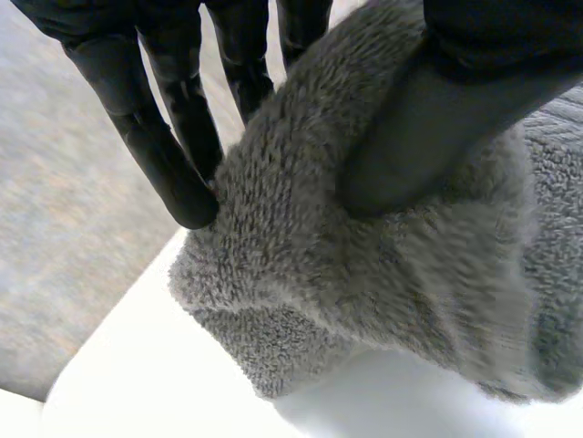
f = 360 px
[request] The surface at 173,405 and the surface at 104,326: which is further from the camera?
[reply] The surface at 104,326.
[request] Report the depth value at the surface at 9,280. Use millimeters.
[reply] Approx. 515 mm.
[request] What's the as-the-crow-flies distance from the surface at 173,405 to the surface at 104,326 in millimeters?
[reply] Approx. 298 mm.
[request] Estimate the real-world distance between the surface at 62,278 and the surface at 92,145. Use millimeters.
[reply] Approx. 211 mm.
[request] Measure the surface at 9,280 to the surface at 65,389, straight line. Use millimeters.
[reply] Approx. 181 mm.
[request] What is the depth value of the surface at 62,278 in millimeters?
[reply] Approx. 550 mm.
